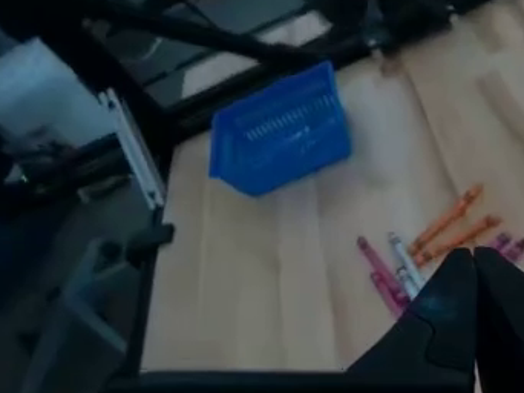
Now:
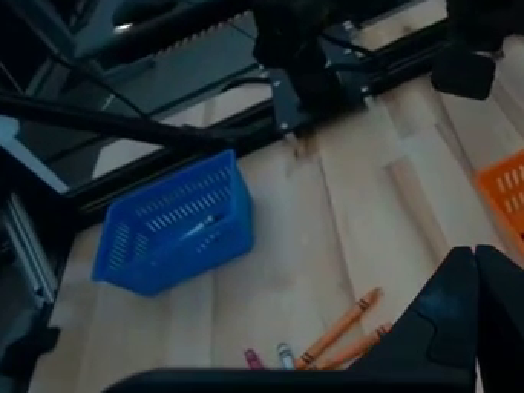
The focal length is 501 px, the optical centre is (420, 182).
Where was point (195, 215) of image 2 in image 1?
[295, 124]
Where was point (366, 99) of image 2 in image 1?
[452, 17]
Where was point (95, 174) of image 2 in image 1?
[186, 94]
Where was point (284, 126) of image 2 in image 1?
[371, 43]
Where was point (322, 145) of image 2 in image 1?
[409, 61]
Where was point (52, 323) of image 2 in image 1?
[166, 221]
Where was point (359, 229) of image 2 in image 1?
[455, 135]
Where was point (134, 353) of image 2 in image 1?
[248, 244]
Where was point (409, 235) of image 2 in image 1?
[507, 139]
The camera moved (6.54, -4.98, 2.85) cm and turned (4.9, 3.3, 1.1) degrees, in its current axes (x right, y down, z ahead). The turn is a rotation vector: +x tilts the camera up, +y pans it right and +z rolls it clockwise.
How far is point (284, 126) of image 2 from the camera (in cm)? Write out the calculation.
Same point in image 1: (371, 43)
Lens distortion: small
Corrected for the turn = (371, 43) rotated by (-4.9, -3.3, -1.1) degrees = (341, 89)
Parallax in x = 341 − 284 = 57 px
Pixels from centre = 341 − 420 = -79 px
Depth = (focal length × move right − pixels from centre × move ahead) / parallax = (501 × 6.54 − (-79) × 2.85) / 57 = (3276.54 − (-225.15)) / 57 = 3501.69 / 57 = 61.4 cm
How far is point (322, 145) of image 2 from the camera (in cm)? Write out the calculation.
Same point in image 1: (409, 61)
Lens distortion: small
Corrected for the turn = (409, 61) rotated by (-4.9, -3.3, -1.1) degrees = (379, 106)
Parallax in x = 379 − 322 = 57 px
Pixels from centre = 379 − 420 = -41 px
Depth = (focal length × move right − pixels from centre × move ahead) / parallax = (501 × 6.54 − (-41) × 2.85) / 57 = (3276.54 − (-116.85)) / 57 = 3393.39 / 57 = 59.5 cm
